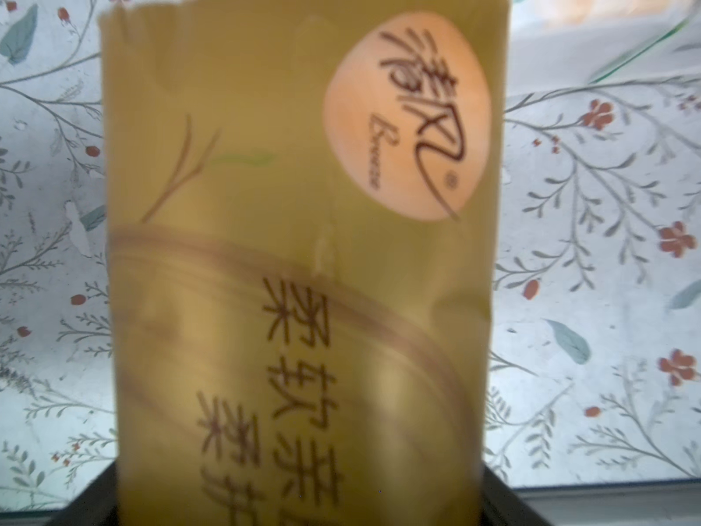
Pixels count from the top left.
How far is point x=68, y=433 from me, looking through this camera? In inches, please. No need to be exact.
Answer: About 6 inches.
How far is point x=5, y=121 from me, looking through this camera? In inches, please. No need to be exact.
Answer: About 5 inches.
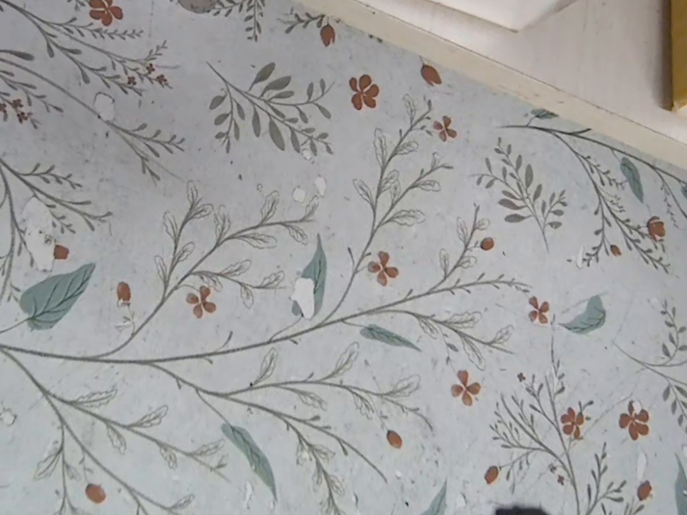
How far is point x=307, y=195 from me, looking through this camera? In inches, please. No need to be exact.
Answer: About 11 inches.
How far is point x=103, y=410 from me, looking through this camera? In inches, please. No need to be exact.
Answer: About 10 inches.
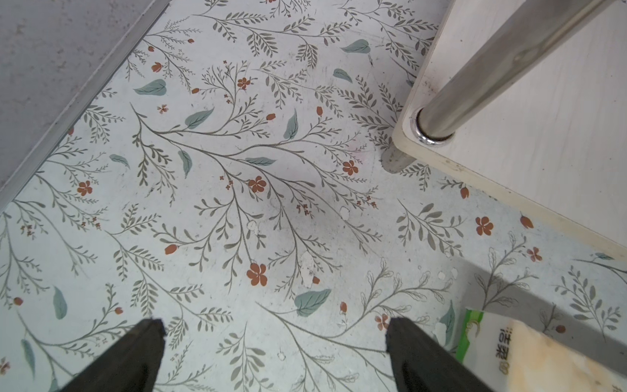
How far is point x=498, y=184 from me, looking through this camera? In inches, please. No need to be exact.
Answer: About 7 inches.
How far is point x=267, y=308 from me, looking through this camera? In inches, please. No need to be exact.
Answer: About 8 inches.
